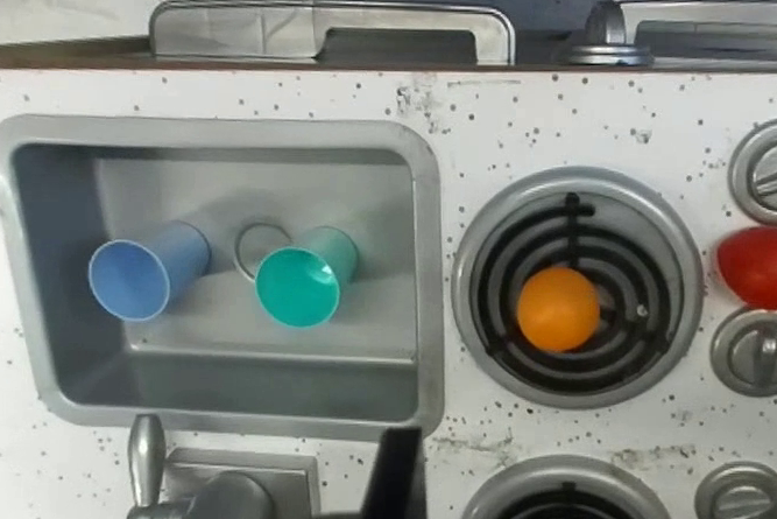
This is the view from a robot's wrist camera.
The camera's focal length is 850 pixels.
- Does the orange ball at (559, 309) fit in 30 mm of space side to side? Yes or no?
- no
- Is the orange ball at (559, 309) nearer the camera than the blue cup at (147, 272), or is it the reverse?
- The orange ball.
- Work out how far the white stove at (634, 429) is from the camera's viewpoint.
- The white stove at (634, 429) sits about 50.1 cm away.
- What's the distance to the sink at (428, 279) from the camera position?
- The camera is 48.3 cm from the sink at (428, 279).
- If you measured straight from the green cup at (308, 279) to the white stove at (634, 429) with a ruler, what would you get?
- It comes to 20.9 cm.
